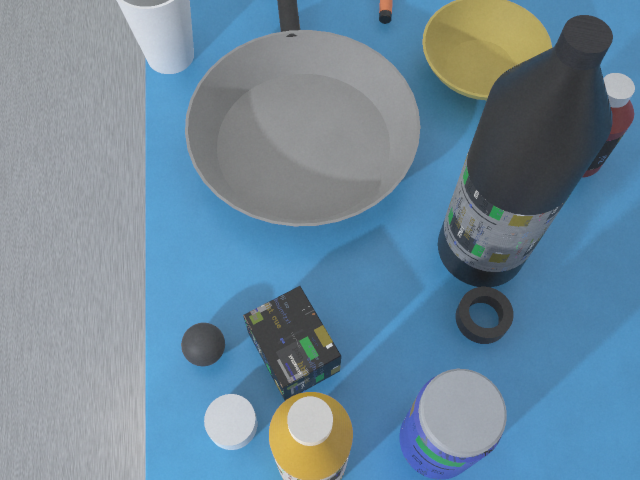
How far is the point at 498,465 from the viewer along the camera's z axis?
2.040 ft

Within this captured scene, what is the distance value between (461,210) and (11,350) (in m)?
1.160

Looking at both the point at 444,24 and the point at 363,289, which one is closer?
the point at 363,289

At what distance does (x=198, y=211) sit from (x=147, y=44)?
0.623 feet

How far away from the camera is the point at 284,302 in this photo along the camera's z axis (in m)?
0.630

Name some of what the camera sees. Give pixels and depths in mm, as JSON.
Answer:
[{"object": "jar", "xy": [452, 424], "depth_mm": 509}, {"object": "ball", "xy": [203, 344], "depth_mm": 628}]

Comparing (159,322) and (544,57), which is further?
(159,322)

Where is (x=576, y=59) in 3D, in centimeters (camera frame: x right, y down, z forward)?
(15.7, -11.0, 43.2)

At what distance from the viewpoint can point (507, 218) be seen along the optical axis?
563 mm

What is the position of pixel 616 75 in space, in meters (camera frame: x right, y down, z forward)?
(0.276, -0.153, 0.657)

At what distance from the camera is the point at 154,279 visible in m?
0.696

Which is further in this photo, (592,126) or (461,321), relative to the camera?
(461,321)

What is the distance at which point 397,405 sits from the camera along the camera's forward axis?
0.644 m

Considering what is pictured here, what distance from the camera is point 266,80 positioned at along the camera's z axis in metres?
0.794

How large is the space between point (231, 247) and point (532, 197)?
31.1 cm

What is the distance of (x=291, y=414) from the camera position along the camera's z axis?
466mm

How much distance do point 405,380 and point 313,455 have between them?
190mm

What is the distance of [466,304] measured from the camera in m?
0.666
